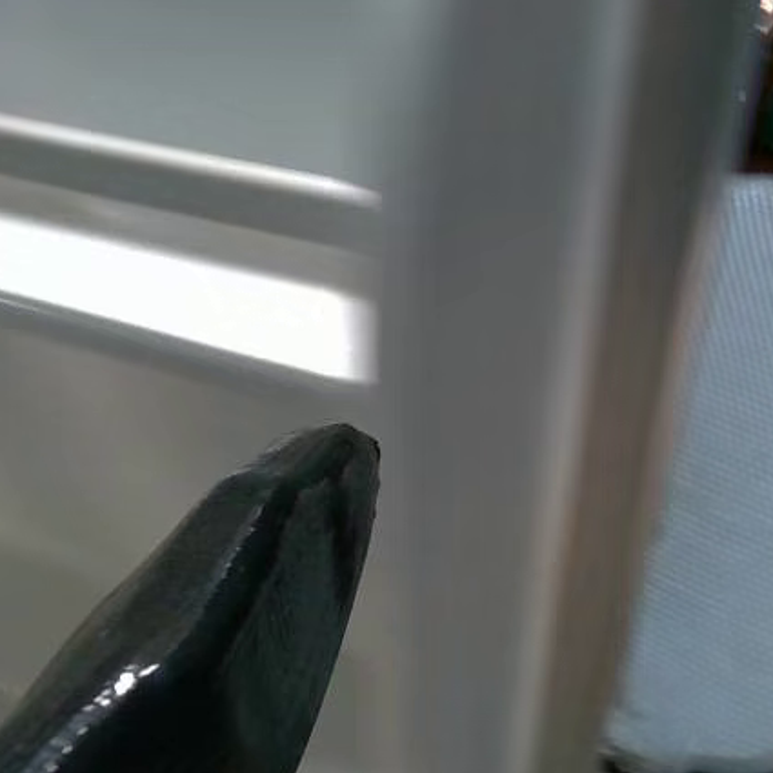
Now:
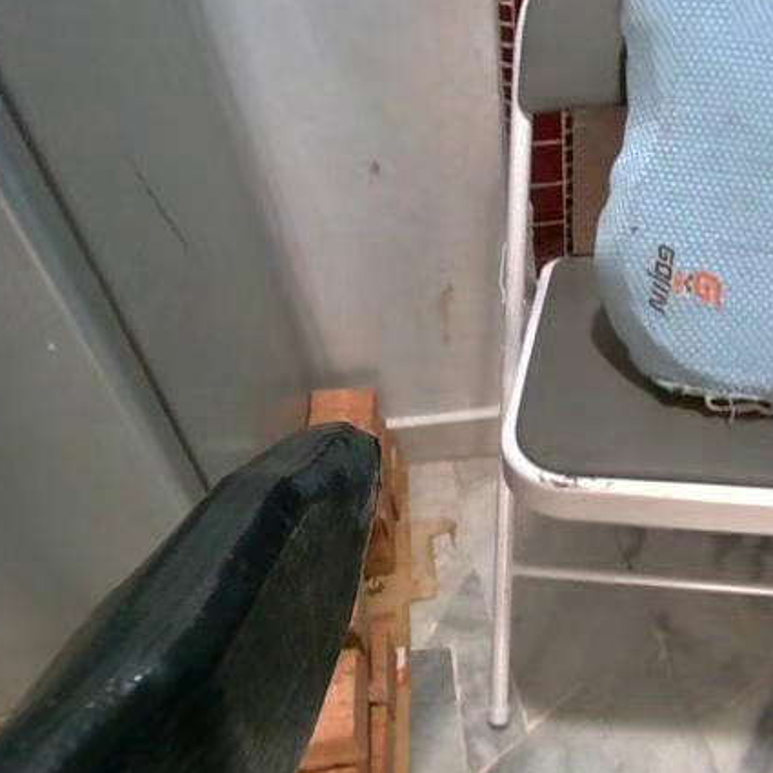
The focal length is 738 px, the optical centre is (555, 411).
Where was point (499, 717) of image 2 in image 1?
out of view
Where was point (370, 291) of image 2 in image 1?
hidden
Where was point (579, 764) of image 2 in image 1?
out of view
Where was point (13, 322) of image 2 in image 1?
out of view
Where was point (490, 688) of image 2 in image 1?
out of view
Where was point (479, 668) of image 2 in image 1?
out of view
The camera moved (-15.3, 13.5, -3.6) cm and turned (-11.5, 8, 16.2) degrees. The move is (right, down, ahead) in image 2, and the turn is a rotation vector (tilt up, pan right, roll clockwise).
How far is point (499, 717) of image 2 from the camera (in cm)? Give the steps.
In image 1: out of view, so can't triangulate
Estimated depth ≈ 85.6 cm
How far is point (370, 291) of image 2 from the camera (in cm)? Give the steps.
In image 1: hidden, so can't triangulate
Estimated depth ≈ 95.0 cm
